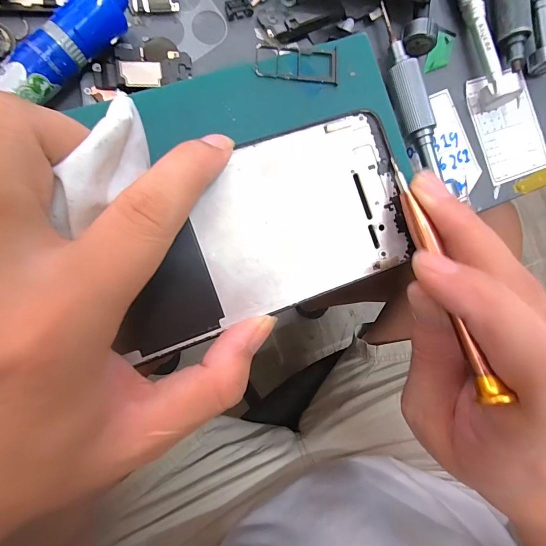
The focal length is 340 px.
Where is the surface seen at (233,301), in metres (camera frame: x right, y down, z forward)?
(-0.017, 0.012, 0.147)

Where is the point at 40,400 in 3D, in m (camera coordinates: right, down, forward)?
(-0.066, 0.036, 0.098)

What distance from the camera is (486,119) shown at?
193mm

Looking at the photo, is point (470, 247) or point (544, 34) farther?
point (544, 34)

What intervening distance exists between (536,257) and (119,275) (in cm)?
123.4

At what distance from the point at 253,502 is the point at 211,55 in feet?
1.423

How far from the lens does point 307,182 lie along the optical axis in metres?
0.155

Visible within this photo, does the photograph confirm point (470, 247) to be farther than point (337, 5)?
No

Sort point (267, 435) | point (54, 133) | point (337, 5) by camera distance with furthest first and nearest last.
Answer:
point (267, 435) > point (337, 5) > point (54, 133)

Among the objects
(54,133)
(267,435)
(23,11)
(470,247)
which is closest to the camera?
(54,133)

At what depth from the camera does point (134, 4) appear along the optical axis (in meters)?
0.160

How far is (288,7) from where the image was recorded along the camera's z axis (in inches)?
6.78

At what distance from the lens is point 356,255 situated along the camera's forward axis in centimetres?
15.8

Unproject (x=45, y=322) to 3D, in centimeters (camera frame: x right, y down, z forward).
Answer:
(-6.3, 1.4, 9.4)

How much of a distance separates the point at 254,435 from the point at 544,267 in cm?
101.8

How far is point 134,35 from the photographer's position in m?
0.160

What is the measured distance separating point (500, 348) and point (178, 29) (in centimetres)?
19.4

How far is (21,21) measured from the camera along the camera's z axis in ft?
0.504

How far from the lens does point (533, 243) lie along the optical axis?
1043 mm

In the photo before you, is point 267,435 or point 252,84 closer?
point 252,84

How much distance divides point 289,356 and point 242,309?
2.542 ft

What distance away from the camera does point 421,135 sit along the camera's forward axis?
17.5 cm

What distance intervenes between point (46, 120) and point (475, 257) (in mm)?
149
